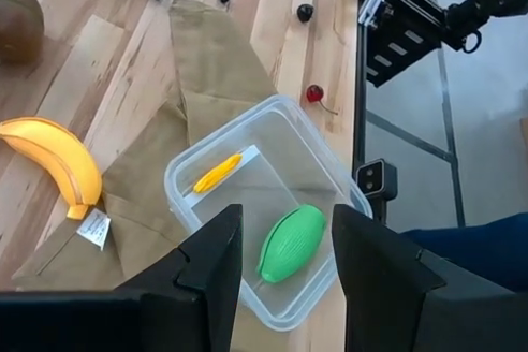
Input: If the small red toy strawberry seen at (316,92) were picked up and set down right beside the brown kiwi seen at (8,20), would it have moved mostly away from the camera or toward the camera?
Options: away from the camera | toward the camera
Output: toward the camera
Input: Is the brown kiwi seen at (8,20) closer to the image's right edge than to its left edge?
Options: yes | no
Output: no
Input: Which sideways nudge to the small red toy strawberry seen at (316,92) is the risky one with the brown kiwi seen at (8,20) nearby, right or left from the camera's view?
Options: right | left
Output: left
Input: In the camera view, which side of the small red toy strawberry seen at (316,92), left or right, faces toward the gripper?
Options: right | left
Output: left
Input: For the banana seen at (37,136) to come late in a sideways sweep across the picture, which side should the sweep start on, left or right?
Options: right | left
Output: right
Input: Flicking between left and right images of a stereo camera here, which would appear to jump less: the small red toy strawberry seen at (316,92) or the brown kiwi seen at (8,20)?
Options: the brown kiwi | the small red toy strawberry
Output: the small red toy strawberry
